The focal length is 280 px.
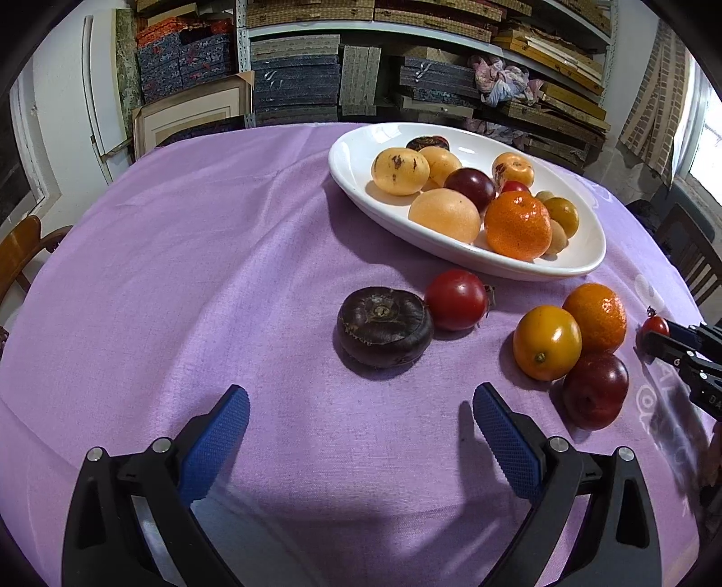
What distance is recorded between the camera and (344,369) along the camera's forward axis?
129 mm

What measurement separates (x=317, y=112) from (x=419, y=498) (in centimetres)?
140.3

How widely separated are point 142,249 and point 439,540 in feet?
0.914

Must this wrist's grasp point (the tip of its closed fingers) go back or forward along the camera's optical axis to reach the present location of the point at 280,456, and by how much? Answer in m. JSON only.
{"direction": "back", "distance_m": 0.029}

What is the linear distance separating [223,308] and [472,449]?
0.136 metres

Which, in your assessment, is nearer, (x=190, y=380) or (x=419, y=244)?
(x=190, y=380)

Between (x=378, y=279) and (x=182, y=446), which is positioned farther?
(x=378, y=279)

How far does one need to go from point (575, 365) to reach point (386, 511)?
4.40 inches

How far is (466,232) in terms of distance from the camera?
0.156m

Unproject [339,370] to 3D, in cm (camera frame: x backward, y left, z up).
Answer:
(-12.9, 1.1, -2.9)

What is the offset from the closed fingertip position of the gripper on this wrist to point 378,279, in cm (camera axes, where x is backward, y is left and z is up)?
(-3.1, -1.0, 5.1)

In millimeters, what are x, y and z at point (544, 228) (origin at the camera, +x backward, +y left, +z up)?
(-145, -117, 51)

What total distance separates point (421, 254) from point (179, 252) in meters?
0.178

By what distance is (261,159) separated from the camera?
279 millimetres

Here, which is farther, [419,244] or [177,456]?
[419,244]

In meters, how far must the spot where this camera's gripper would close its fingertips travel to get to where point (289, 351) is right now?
0.038

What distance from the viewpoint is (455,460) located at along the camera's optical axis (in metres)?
0.104

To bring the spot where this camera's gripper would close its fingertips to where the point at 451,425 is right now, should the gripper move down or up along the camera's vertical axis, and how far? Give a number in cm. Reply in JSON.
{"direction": "down", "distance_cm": 1.9}

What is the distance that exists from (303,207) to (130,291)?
0.145 metres

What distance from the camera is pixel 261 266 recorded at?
5.75 inches

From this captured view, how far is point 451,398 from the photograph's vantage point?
123mm

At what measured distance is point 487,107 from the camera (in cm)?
98.7

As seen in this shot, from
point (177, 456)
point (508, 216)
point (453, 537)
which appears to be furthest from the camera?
point (508, 216)

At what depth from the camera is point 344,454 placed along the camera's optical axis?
0.105m

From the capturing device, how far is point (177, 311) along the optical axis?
0.144m

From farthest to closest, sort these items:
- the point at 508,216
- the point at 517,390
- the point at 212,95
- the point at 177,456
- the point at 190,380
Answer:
the point at 212,95 > the point at 508,216 > the point at 517,390 > the point at 190,380 > the point at 177,456

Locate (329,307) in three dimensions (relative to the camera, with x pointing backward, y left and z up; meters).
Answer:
(-0.150, 0.018, 0.000)
